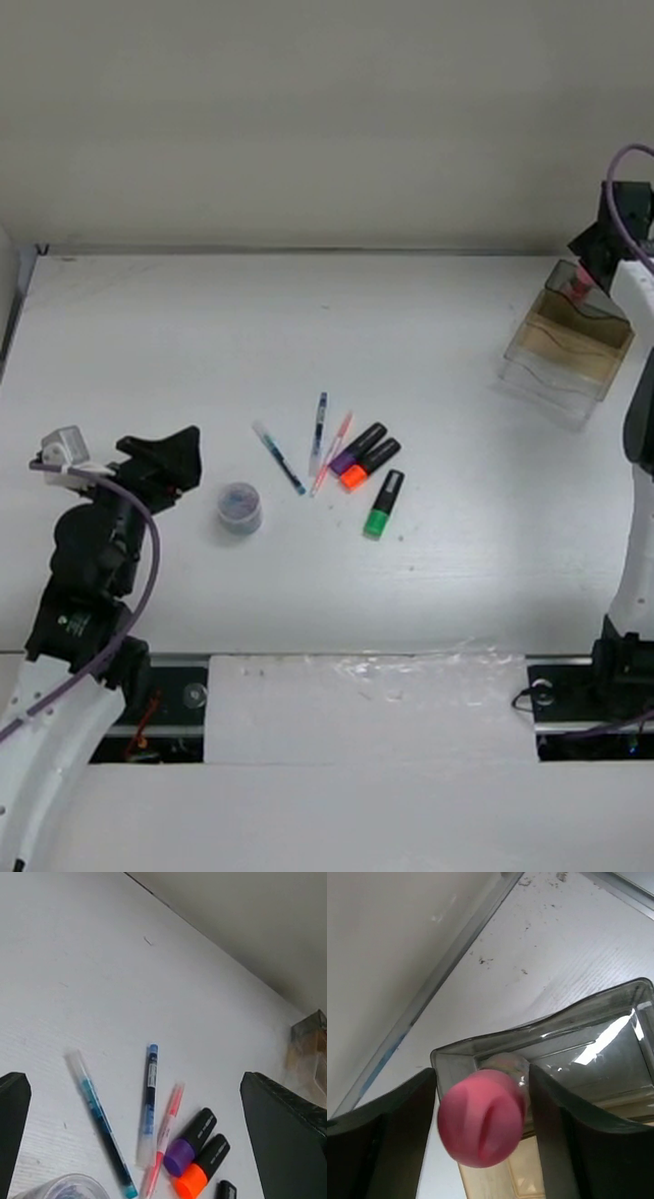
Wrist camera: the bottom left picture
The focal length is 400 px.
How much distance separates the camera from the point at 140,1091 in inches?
16.37

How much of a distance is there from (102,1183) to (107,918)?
331 mm

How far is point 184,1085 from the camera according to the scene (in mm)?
473

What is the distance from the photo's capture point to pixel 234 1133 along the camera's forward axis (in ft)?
1.656

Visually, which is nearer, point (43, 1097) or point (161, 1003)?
point (43, 1097)

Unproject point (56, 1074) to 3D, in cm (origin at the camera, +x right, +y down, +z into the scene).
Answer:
(-9.4, 3.4, 34.8)

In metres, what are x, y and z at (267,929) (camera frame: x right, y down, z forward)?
(0.192, -0.196, 0.745)

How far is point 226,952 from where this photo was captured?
78.9 centimetres

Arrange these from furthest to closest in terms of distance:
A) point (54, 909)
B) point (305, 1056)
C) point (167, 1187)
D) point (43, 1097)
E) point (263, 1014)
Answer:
1. point (263, 1014)
2. point (305, 1056)
3. point (54, 909)
4. point (167, 1187)
5. point (43, 1097)

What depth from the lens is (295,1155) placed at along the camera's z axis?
0.096 meters

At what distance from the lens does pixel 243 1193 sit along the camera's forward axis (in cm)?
46.3

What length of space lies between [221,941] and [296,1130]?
27.70 inches

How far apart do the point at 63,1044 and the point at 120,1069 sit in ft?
0.225

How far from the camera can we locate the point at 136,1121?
39.3 centimetres

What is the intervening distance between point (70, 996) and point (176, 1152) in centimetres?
18.9

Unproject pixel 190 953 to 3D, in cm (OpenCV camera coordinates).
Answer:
(4.2, -12.9, 63.5)

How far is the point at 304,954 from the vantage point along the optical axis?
801mm

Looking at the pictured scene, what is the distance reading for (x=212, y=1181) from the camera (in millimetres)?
435

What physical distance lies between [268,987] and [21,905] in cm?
54.7

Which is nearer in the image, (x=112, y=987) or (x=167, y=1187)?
(x=167, y=1187)

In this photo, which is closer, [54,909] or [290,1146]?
[290,1146]

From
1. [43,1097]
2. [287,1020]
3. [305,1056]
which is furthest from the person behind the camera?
[287,1020]

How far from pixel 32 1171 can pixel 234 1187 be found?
9.43 inches
